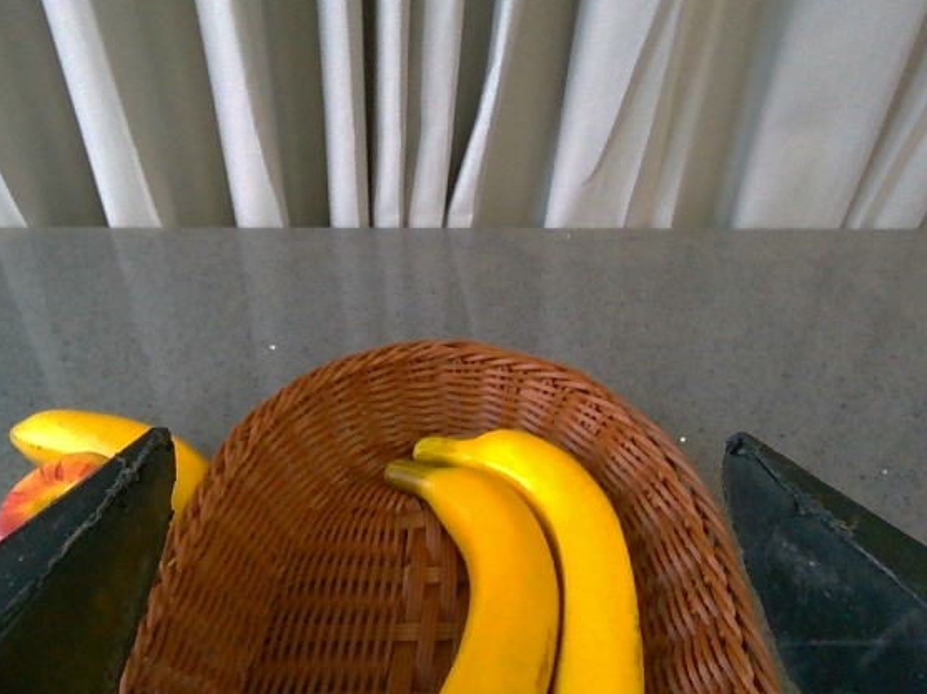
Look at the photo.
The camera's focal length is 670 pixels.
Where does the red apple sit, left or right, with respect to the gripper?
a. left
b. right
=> a
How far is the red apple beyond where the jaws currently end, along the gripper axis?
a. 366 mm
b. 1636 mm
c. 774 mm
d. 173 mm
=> d
